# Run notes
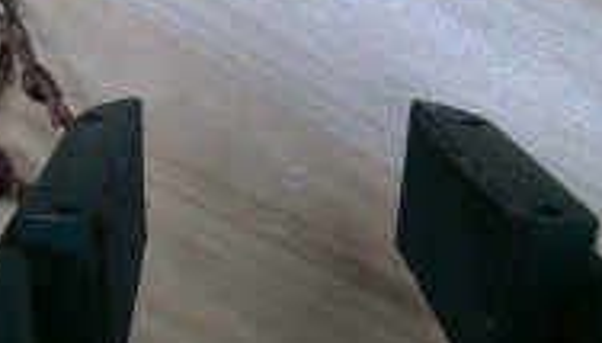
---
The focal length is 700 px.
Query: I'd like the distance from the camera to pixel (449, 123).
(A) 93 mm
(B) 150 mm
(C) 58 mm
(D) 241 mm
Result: (A) 93 mm
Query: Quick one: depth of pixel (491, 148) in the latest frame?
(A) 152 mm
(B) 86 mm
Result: (B) 86 mm
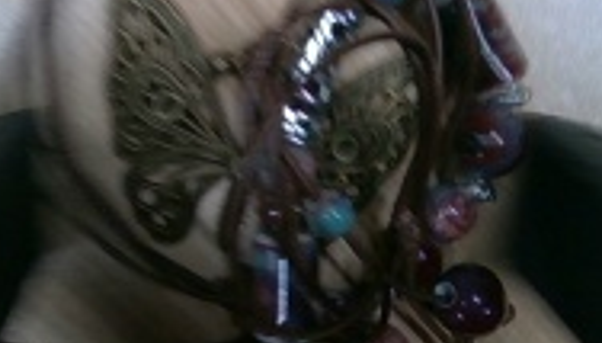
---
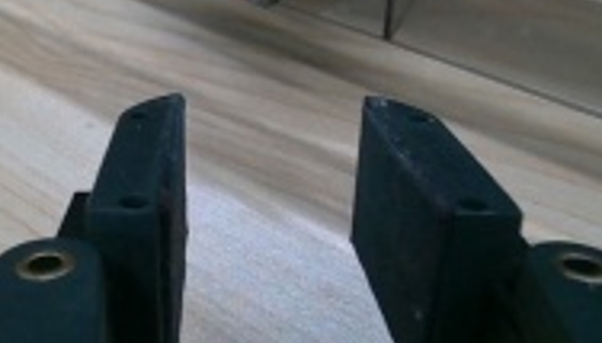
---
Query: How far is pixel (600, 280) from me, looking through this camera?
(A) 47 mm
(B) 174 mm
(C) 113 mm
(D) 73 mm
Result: (D) 73 mm
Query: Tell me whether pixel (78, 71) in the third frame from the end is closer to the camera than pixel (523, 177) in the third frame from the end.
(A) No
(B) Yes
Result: (A) No
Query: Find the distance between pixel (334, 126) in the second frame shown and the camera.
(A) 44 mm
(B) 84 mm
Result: (B) 84 mm
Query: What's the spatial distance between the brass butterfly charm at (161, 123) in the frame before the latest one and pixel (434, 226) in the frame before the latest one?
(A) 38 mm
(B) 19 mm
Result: (A) 38 mm
